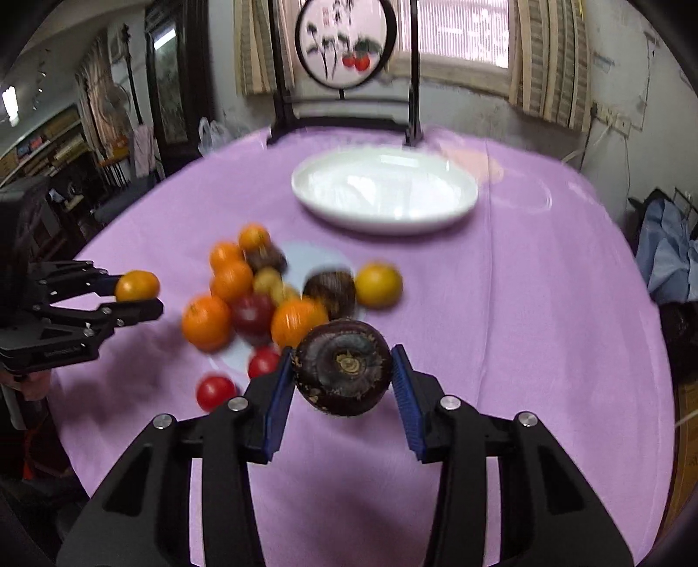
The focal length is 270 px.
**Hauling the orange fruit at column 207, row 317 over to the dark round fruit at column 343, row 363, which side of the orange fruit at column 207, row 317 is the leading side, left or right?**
right

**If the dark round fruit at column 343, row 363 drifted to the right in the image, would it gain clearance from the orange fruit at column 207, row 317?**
yes

